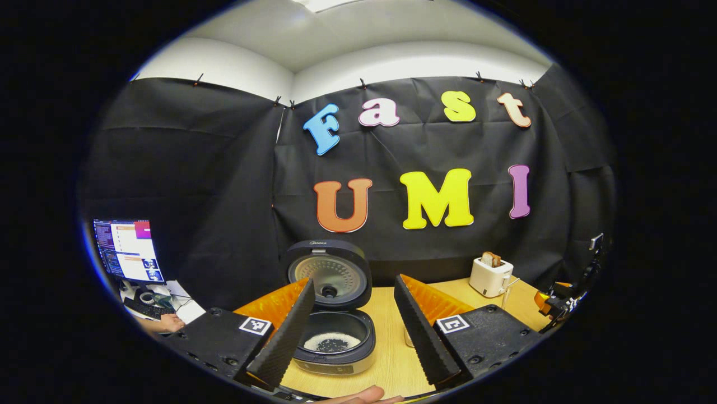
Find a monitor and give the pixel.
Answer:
(128, 249)

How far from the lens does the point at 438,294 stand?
3.81 inches

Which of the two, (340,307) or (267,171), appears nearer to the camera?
(340,307)

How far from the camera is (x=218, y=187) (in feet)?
2.236

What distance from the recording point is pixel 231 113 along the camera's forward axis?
0.680m

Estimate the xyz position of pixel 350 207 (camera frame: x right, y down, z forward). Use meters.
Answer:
(-0.033, 0.021, 0.841)

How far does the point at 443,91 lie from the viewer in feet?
2.211

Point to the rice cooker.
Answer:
(335, 341)

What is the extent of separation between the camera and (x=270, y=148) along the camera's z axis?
0.945 metres

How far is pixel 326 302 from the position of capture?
1.268 feet

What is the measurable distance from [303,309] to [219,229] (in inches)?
34.26

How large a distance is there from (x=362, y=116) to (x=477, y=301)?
1.127 meters

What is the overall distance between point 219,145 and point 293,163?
455 millimetres

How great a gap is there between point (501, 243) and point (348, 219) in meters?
0.779

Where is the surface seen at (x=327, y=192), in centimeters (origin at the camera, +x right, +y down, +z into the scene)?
(-14.9, -6.3, 87.4)

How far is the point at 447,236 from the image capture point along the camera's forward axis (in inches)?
27.93

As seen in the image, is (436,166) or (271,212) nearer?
(436,166)

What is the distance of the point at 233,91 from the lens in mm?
648
